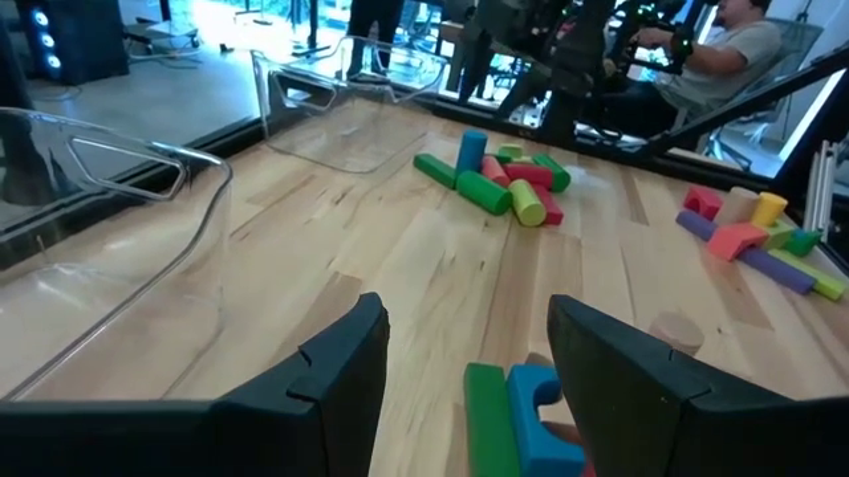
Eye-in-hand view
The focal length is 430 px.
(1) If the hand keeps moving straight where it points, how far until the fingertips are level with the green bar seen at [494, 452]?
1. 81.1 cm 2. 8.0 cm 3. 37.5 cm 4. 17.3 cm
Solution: 2. 8.0 cm
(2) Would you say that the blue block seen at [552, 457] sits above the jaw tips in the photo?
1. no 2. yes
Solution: 1. no
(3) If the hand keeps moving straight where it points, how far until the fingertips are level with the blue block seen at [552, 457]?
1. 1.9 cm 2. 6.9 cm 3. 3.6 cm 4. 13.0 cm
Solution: 2. 6.9 cm
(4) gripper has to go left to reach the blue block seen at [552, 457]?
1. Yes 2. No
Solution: 2. No
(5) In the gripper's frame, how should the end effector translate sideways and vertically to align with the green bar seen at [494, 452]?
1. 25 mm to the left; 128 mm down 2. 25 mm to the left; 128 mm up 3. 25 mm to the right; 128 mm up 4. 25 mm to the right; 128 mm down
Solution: 4. 25 mm to the right; 128 mm down
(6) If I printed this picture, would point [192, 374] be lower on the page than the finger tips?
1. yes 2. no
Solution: 1. yes
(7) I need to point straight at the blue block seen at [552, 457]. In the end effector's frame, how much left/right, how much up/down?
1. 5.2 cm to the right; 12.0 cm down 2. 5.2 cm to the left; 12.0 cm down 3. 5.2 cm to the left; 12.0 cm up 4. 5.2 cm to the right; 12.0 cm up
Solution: 1. 5.2 cm to the right; 12.0 cm down
